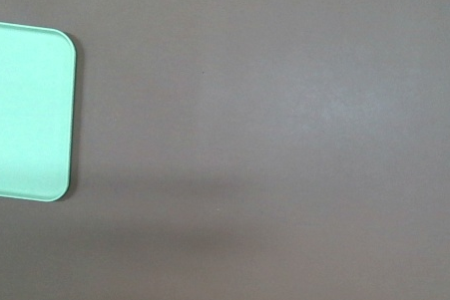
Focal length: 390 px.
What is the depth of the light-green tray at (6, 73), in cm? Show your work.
Physical size ≈ 26.6 cm
Opposite edges: (0, 195), (9, 24)
Apparent size = √((9 - 0)² + (195 - 24)²) = 171 px
Distance = focal length · physical size / apparent size = 390 · 26.6 / 171 = 60.7 cm
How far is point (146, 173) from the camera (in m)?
0.616
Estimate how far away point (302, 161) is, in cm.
61.3
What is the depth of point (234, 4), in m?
0.581
